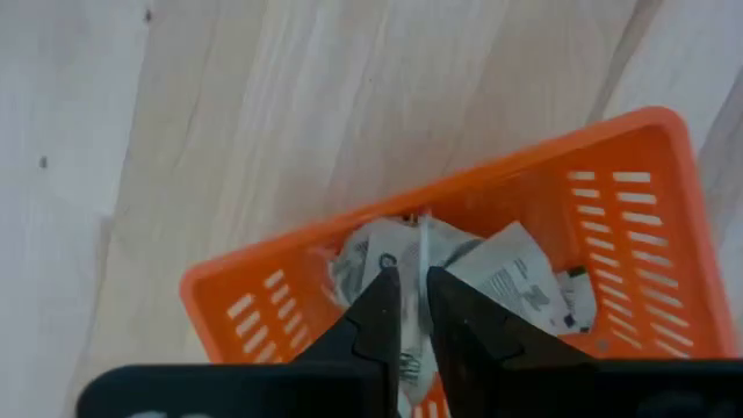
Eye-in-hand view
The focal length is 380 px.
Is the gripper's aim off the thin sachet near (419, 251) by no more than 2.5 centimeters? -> Yes
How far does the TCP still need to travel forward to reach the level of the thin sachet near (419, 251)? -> 3.4 centimeters
